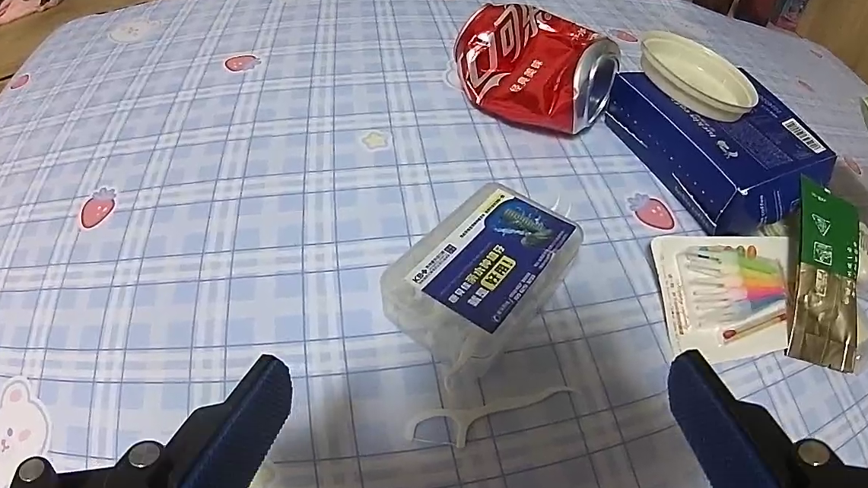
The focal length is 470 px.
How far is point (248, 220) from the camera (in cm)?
21.5
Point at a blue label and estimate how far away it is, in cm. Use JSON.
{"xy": [494, 256], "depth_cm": 18.4}
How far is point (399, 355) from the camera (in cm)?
18.3
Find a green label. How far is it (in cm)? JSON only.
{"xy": [828, 219], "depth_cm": 22.6}
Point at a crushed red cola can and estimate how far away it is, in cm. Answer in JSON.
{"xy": [532, 68], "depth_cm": 28.5}
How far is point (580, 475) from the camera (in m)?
0.157
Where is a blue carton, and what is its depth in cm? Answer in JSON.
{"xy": [735, 174], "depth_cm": 22.6}
